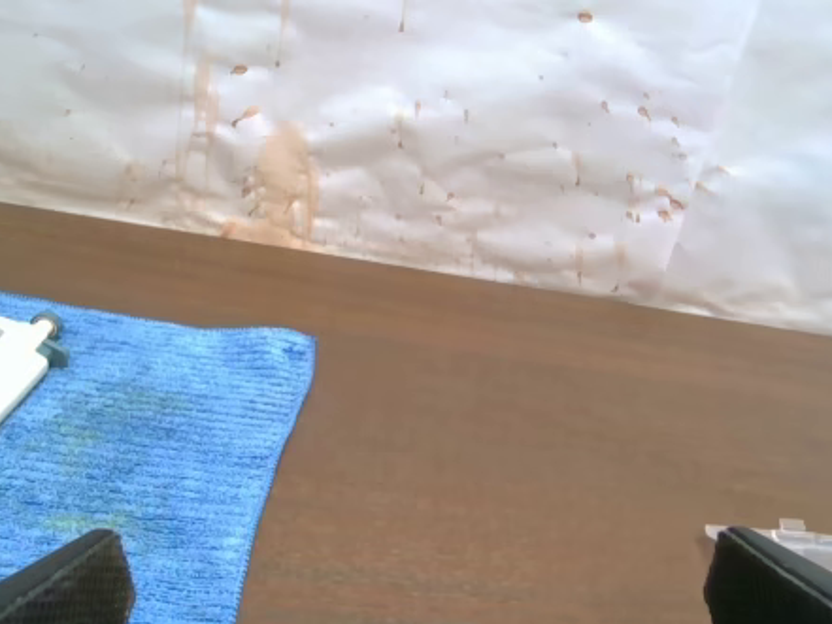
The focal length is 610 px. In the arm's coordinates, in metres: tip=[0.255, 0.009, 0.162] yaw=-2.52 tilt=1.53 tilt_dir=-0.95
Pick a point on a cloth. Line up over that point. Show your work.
Cloth: pixel (134, 451)
Going straight down, the gripper lands: below the image
Error right in the image ≈ -0.137 m
Error up in the image ≈ 0.192 m
Image right, in the arm's axes = (cos(yaw), sin(yaw)) = (cos(-2.52), sin(-2.52)) = (-0.813, -0.582)
Image up, in the arm's axes = (-sin(yaw), cos(yaw)) = (0.582, -0.813)
Move = error right · image right + error up · image up = -0.137 · (-0.813, -0.582) + 0.192 · (0.582, -0.813) = (0.223, -0.076) m
New position = tip + move = (0.255, 0.009) + (0.223, -0.076) = (0.478, -0.067) m
Length of the move = √(0.223² + (-0.076)²) = 0.236 m
Lined up before the move (within 0.02 m)? 0.236 ≥ 0.02, so no
